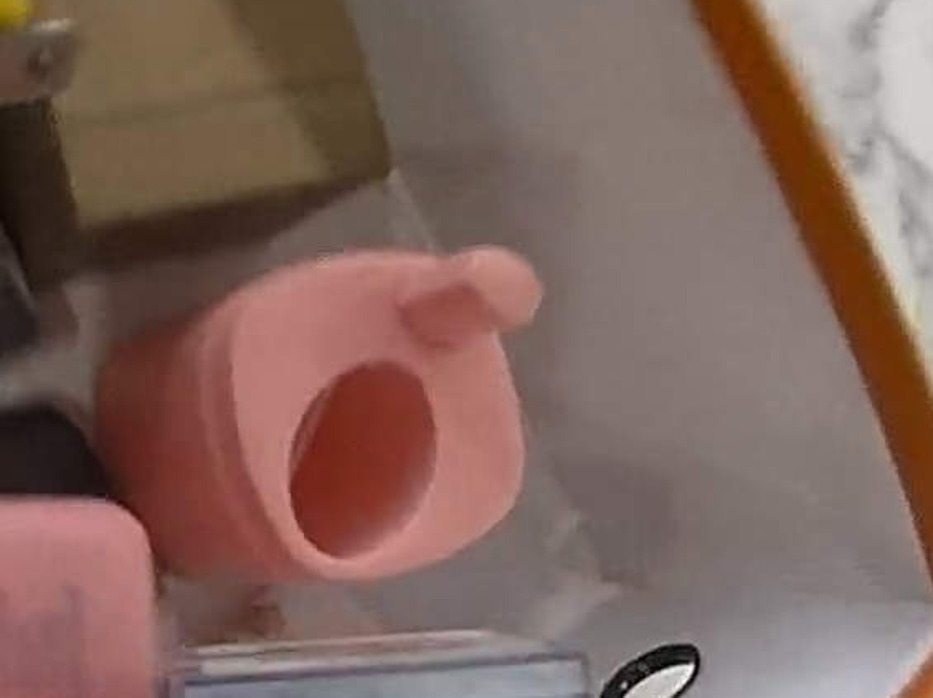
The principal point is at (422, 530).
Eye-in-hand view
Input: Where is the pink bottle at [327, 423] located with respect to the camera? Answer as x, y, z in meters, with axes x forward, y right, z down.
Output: (0.204, -0.008, -0.012)
